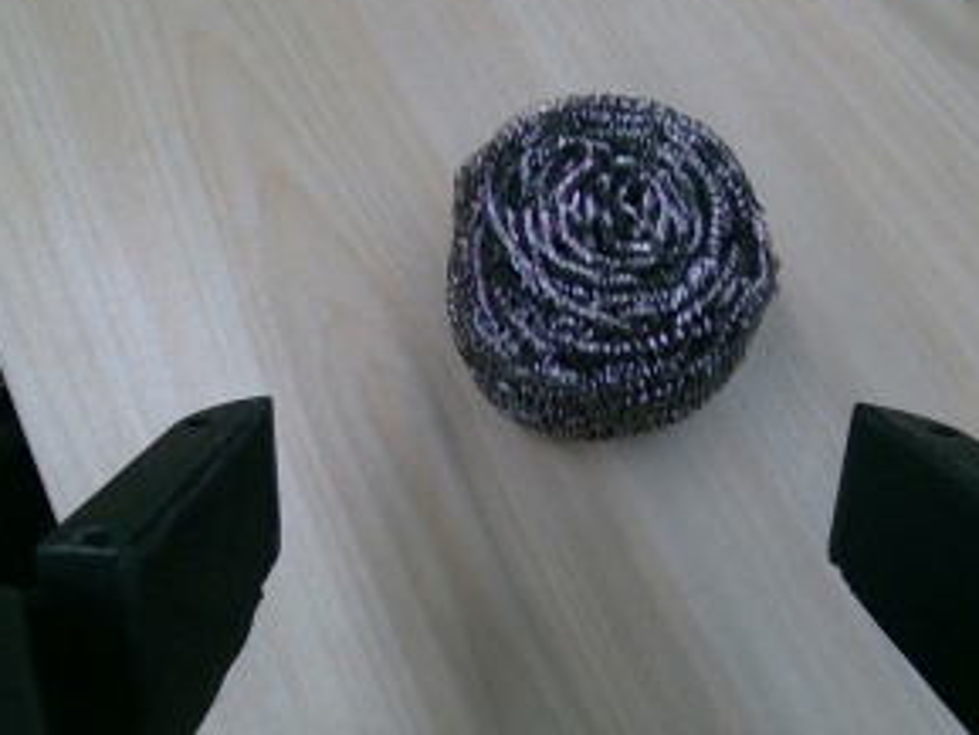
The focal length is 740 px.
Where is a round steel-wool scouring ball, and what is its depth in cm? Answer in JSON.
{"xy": [611, 255], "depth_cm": 12.2}
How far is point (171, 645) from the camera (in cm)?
6.8
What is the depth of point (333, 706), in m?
0.142
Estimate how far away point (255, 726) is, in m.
0.142
